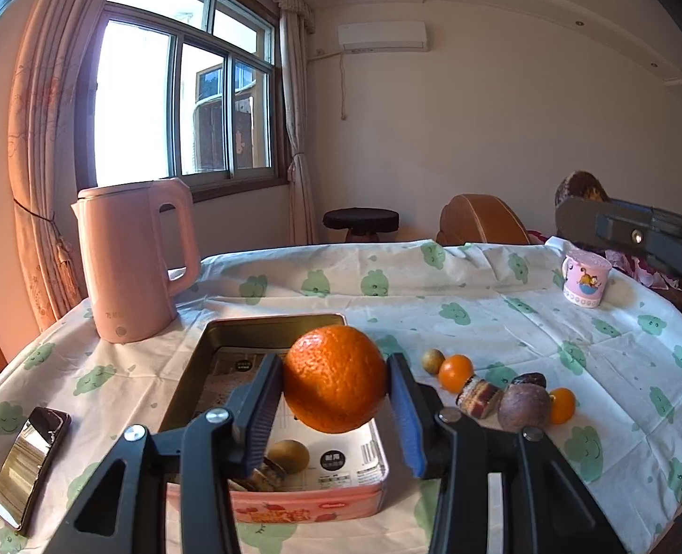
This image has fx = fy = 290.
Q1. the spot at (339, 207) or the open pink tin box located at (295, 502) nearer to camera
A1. The open pink tin box located at (295, 502).

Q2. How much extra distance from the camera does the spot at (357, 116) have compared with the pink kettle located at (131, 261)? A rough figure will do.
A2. ~2006 mm.

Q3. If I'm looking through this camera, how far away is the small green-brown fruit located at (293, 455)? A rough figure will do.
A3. ~165 mm.

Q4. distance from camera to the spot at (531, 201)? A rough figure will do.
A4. ~2162 mm.

